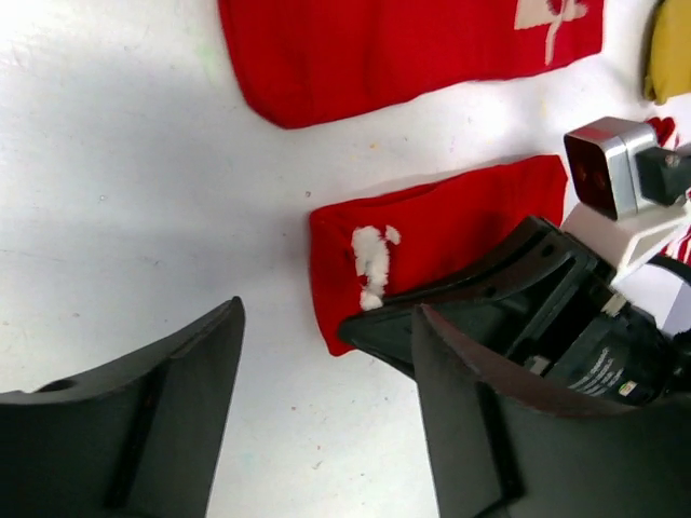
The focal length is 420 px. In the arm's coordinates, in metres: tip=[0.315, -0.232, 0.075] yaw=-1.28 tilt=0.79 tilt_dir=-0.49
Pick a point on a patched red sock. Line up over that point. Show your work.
Patched red sock: pixel (315, 62)
Going straight down, the gripper lands at: (250, 258)
Offset right in the image ~ 0.029 m
Offset up in the image ~ 0.085 m
Image right, in the arm's axes = (cos(yaw), sin(yaw)) = (cos(-1.28), sin(-1.28)) = (0.287, -0.958)
Image up, in the arm's axes = (-sin(yaw), cos(yaw)) = (0.958, 0.287)
Move = offset right * image right + offset up * image up = 0.029 * (0.287, -0.958) + 0.085 * (0.958, 0.287) = (0.090, -0.003) m
New position = tip + move = (0.315, -0.232) + (0.090, -0.003) = (0.405, -0.235) m
Distance to move = sqrt(0.090**2 + (-0.003)**2) = 0.090 m
Lined up before the move (within 0.02 m)? 0.090 >= 0.02, so no
